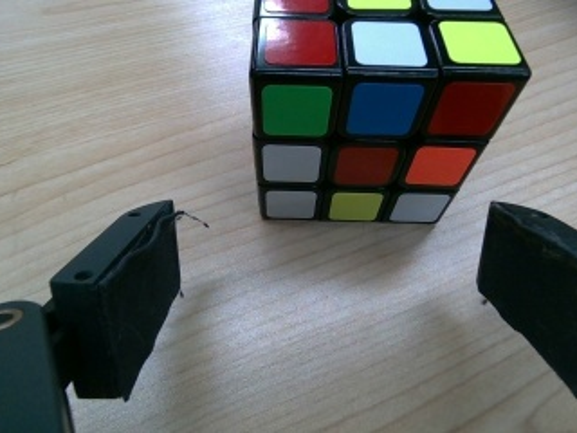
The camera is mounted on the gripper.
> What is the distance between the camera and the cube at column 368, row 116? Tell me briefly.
Approximately 7.8 centimeters.
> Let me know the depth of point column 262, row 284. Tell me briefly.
11.3 centimeters, roughly.
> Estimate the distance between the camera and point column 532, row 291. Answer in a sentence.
It's roughly 7.6 centimeters from the lens.
